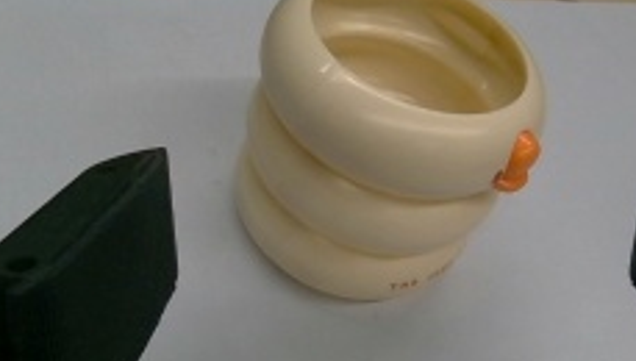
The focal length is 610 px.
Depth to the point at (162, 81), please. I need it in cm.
30.4 cm
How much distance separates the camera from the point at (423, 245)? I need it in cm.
21.1 cm
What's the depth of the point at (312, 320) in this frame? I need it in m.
0.236 m
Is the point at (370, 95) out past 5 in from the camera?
yes
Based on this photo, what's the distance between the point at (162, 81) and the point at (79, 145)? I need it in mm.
56 mm
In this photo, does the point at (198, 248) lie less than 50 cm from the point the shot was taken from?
yes
